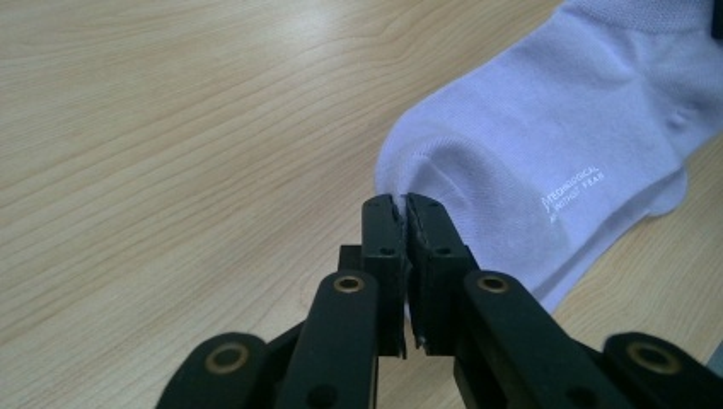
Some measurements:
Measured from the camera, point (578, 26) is 138 mm away.
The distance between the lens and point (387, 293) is 76 mm.
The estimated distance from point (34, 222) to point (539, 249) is 212 mm.
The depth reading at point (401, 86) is 231 mm.
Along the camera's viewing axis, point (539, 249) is 113 mm out.
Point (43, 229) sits 167 mm from the camera.
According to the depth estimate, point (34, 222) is 169 mm from the camera.
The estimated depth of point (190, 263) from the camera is 165 mm.
